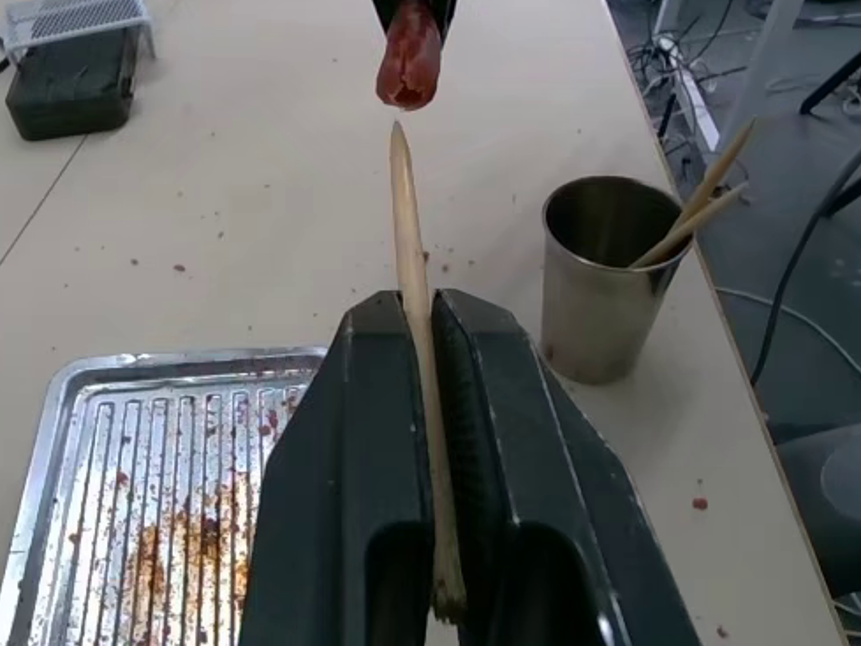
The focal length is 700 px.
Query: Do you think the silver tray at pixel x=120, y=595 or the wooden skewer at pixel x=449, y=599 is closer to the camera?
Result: wooden skewer
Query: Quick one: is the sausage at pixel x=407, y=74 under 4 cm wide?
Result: yes
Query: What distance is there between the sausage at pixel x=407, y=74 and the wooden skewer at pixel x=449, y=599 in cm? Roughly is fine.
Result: 16
